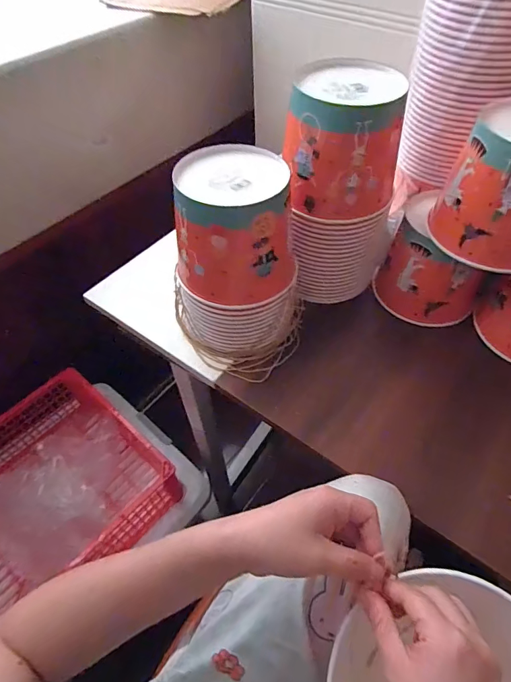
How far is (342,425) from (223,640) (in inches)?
10.66

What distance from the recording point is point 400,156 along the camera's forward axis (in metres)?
0.645

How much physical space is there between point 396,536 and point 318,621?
0.105 m

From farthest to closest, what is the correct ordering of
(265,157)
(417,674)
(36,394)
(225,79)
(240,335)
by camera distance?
(225,79) → (36,394) → (240,335) → (265,157) → (417,674)

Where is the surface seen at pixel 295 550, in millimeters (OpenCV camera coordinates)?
(28, 149, 284)

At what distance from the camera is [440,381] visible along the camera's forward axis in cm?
56.0

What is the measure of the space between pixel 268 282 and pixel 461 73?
13.71 inches

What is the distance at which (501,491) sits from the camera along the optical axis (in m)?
0.463

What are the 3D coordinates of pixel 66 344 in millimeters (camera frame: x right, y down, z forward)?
(-506, 10, 1095)

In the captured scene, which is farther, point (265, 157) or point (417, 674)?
point (265, 157)

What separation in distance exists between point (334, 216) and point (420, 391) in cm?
26.3

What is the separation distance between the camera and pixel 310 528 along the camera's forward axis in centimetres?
28.5

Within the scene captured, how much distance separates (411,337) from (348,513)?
0.374m

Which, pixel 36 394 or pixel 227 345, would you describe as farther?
pixel 36 394

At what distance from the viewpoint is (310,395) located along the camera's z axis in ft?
1.844

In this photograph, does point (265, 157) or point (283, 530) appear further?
point (265, 157)

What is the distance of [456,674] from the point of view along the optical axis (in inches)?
9.02

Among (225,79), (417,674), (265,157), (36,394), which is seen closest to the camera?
(417,674)

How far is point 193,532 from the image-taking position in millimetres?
300

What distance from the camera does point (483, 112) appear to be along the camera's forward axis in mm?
459

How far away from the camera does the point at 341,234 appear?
1.880 feet

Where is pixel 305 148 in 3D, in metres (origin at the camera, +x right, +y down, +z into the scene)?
(0.060, -0.228, 0.487)

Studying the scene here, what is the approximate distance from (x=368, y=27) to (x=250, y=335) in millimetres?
728
